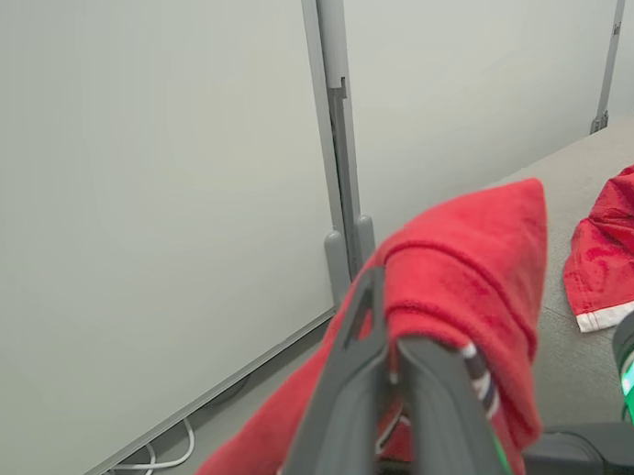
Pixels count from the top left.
The red cloth @ column 468, row 264 has a depth from the camera of 8.3 centimeters.
Of the seat @ column 615, row 154 and the surface at column 314, row 288, the one with the larger depth is the surface at column 314, row 288.
The range from the camera to the surface at column 365, row 310 is 8.7 centimeters.
The estimated depth of the surface at column 187, row 76 from the camera is 59.8 centimeters.
From the lens, the surface at column 45, row 397 is about 61.2 centimeters away.
Of the surface at column 43, row 441 and the surface at column 513, row 59, the one in front from the camera's view is the surface at column 43, row 441.
The z-distance from the camera to the surface at column 50, row 270 is 57.1 centimeters.
